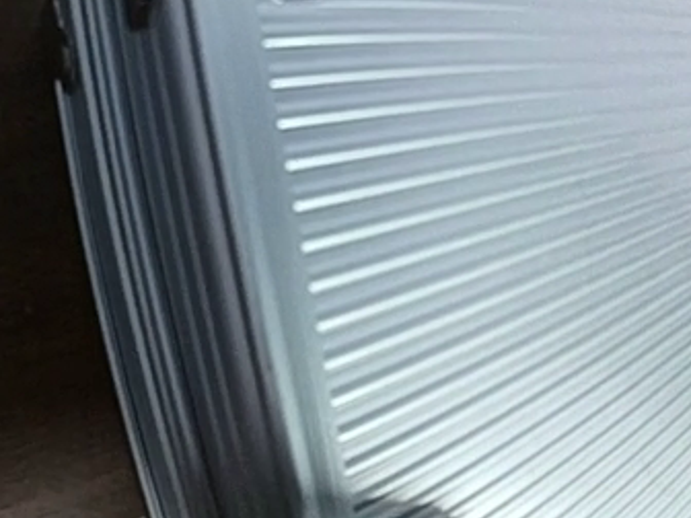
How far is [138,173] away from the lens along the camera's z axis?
0.290 ft

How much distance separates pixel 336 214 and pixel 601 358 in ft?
0.205

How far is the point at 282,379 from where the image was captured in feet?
0.256

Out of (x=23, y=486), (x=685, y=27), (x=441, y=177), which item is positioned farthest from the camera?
(x=685, y=27)

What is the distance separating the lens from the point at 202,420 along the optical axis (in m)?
0.090

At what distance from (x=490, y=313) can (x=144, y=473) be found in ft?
0.227

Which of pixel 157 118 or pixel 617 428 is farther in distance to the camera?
pixel 617 428

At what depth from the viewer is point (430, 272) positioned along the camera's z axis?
3.68 inches

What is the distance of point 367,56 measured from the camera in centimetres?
8.8

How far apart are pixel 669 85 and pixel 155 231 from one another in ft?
0.370

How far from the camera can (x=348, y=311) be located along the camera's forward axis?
85mm

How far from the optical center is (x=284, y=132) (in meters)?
0.080

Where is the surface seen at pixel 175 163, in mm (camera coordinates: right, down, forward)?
(-20, -11, 80)

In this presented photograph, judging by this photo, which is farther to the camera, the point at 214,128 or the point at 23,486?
the point at 23,486

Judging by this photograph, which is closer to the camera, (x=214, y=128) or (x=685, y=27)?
(x=214, y=128)

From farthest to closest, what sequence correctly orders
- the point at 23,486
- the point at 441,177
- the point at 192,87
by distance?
the point at 23,486, the point at 441,177, the point at 192,87

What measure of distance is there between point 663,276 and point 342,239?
8.1 centimetres

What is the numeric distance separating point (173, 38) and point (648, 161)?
0.322ft

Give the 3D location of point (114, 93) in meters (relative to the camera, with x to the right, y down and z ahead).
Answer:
(-0.031, -0.022, 0.088)

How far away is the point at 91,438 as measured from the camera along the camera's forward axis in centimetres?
12.5

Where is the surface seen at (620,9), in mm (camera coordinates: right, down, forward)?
(57, -50, 127)

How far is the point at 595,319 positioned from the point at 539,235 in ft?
0.071

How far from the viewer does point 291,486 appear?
7.9 centimetres
